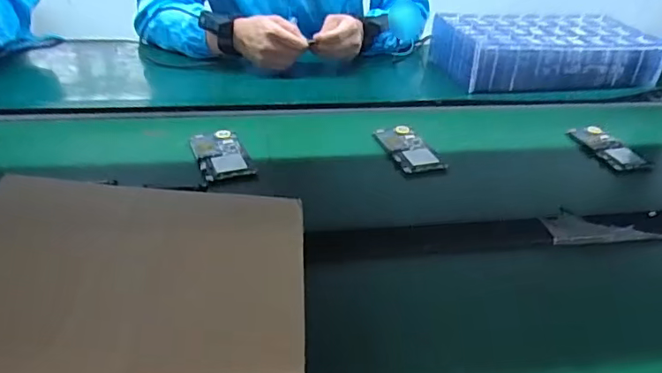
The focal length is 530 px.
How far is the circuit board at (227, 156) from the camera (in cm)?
70.3
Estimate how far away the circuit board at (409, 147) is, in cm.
74.8
